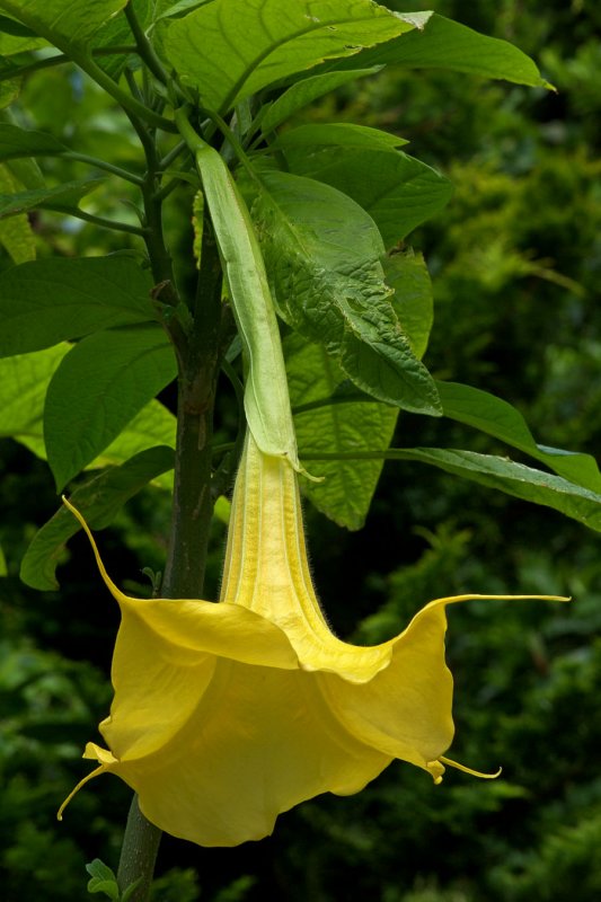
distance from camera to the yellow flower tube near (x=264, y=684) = 672 millimeters
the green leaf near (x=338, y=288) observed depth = 756 millimeters
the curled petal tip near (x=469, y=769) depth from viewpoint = 727 millimeters
